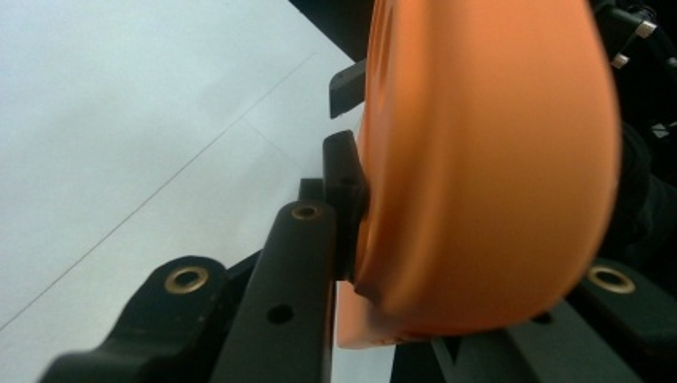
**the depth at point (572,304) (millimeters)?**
62 mm from the camera.

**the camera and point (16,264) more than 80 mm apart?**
yes

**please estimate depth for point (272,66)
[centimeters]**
35.3 cm.

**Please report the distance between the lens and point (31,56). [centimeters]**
20.4 cm from the camera.

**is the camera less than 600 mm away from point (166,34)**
yes

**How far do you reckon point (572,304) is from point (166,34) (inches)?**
That's roughly 12.7 in.

